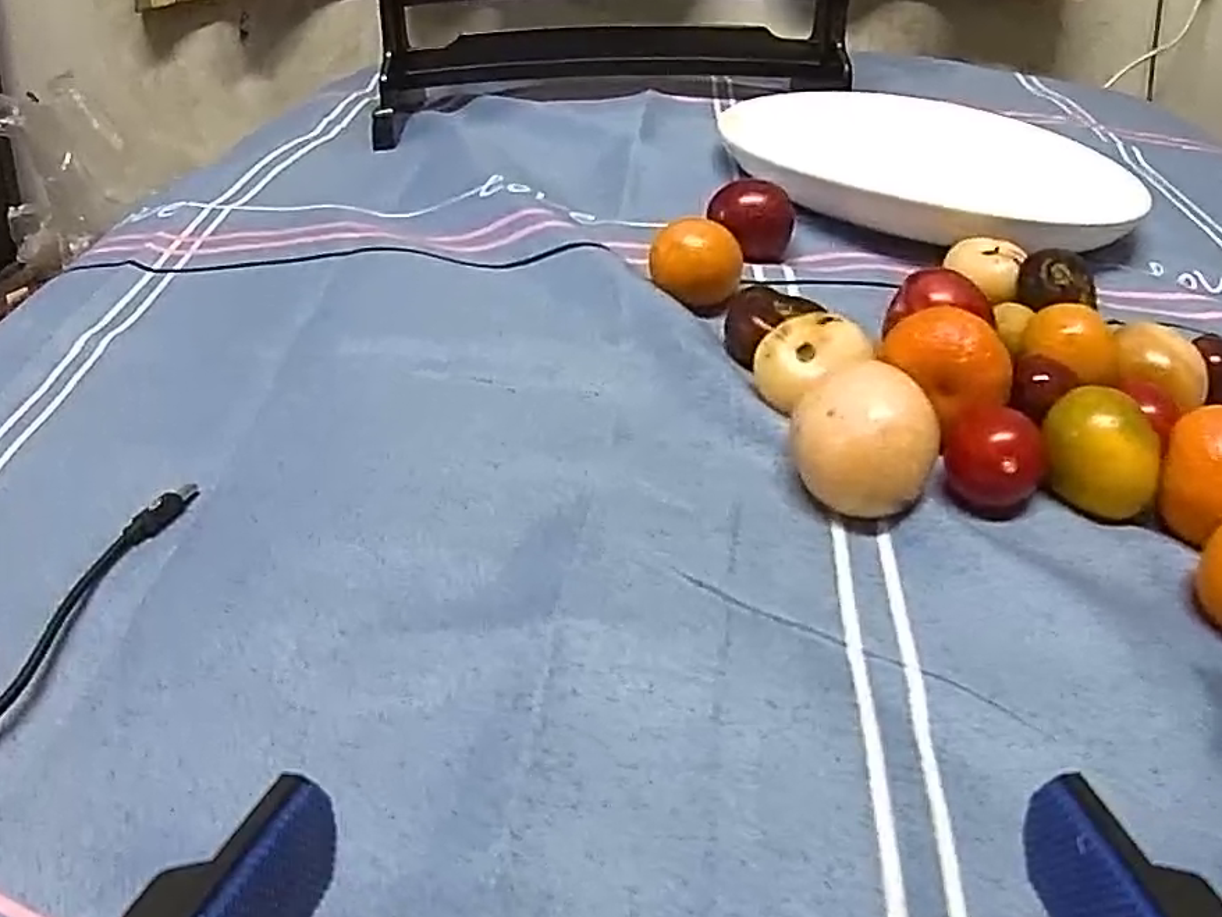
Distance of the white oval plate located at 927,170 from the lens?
49.1 cm
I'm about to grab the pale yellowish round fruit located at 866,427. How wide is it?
4.2 cm
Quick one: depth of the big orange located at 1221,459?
21.4 cm
